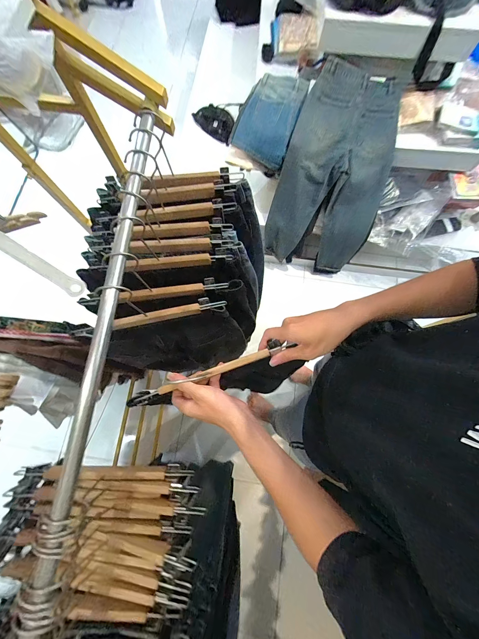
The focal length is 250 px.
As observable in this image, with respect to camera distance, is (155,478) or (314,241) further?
(314,241)

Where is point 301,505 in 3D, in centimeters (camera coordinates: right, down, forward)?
(8.7, 26.1, 35.6)

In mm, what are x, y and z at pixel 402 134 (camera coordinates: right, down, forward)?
(719, -816, 1120)

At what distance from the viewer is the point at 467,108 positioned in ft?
3.601

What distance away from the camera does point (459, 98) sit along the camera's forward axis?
110.0cm

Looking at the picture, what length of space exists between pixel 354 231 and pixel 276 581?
5.800 feet

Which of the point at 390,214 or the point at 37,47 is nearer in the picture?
the point at 37,47

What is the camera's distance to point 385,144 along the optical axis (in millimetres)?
1119

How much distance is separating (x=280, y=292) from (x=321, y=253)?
0.349 m

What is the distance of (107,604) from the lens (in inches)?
15.49

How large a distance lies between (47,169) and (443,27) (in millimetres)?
2516

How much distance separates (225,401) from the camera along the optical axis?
395 millimetres

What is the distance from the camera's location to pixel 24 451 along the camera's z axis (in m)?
1.264

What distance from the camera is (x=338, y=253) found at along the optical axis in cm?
145.7

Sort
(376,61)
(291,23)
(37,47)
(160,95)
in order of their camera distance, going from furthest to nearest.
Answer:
(291,23)
(376,61)
(160,95)
(37,47)

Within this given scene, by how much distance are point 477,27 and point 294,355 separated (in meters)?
1.627

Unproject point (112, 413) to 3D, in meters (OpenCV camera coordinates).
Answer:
(-0.708, 0.521, 1.415)

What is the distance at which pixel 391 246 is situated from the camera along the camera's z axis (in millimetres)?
1336

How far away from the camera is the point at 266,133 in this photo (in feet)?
3.696

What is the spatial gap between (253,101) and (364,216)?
73.9cm

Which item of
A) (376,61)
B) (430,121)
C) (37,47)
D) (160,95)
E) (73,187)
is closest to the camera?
(37,47)

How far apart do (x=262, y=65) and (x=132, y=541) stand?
185.2 centimetres

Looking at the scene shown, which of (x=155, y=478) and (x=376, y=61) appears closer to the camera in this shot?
(x=155, y=478)
